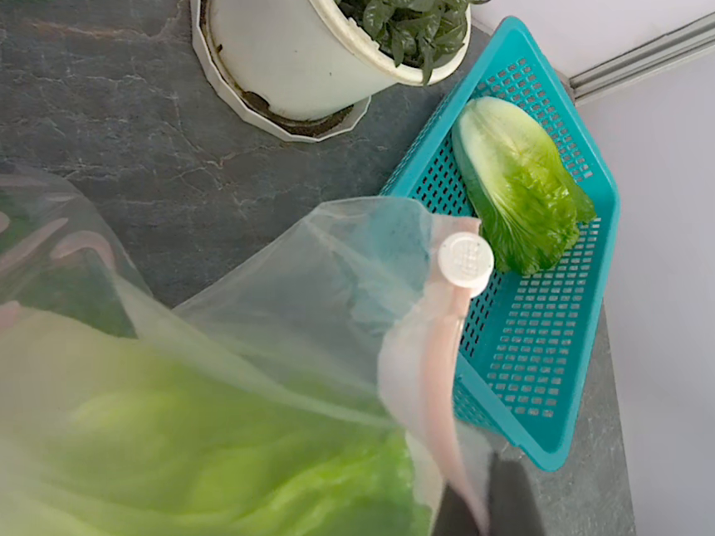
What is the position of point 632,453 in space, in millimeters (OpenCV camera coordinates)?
(396, 249, 783)

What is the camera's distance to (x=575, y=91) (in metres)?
0.862

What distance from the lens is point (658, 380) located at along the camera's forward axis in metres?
0.757

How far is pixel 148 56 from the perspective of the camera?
413 millimetres

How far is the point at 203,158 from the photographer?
42.8 centimetres

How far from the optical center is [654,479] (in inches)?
29.88

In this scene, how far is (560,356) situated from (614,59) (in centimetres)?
52.4

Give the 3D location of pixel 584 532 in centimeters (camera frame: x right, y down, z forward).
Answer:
(26.6, 28.5, 65.6)

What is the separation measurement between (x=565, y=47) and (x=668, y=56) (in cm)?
15.9

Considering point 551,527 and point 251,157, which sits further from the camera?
point 551,527

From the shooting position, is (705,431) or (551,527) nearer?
(551,527)

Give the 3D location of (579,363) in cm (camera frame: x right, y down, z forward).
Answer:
(21.0, 8.4, 51.3)

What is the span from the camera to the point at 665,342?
751mm

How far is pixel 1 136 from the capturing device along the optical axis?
357mm

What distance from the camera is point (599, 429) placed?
715 millimetres

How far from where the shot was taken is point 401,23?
0.354 m

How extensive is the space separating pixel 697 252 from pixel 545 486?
1.232 feet

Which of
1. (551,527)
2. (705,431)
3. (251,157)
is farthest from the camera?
(705,431)

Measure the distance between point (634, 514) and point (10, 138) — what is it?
814mm

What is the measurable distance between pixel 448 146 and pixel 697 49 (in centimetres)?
45.1

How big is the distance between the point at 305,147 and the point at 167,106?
0.112m

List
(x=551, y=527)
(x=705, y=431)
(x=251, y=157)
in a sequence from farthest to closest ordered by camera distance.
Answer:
(x=705, y=431), (x=551, y=527), (x=251, y=157)
